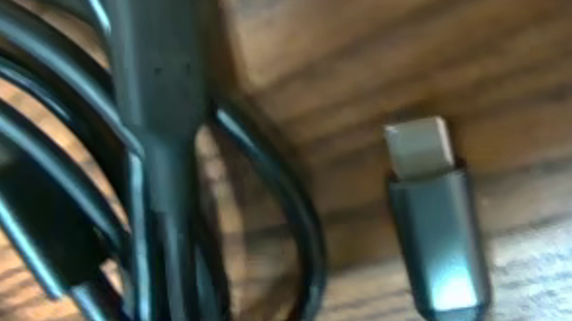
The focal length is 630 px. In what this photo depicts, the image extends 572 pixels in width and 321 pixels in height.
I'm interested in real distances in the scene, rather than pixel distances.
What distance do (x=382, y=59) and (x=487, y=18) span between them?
1.5 cm

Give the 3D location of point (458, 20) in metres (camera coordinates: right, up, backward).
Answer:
(0.022, 0.018, -0.079)

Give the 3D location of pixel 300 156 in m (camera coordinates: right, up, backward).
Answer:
(0.002, 0.001, -0.097)

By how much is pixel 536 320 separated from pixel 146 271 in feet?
0.195

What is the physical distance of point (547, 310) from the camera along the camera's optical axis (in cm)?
9.4

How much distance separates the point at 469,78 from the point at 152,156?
44 millimetres

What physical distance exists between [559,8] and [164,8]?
49 millimetres

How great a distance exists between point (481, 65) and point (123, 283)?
66 millimetres

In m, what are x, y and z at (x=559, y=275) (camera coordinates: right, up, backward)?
(0.039, -0.016, -0.091)

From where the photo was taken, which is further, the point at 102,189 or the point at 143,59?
the point at 102,189

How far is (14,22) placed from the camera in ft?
0.304

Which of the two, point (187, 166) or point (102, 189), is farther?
point (102, 189)

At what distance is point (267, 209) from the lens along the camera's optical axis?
0.105m

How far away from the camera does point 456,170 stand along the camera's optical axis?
0.086 meters

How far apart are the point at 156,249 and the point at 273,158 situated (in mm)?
23

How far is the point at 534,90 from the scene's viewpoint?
8.0 cm

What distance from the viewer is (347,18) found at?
8.4 cm

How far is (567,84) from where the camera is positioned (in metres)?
0.078

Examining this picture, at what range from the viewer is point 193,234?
3.85 inches

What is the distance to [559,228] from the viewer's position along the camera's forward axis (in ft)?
0.286

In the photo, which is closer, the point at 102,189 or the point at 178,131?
the point at 178,131
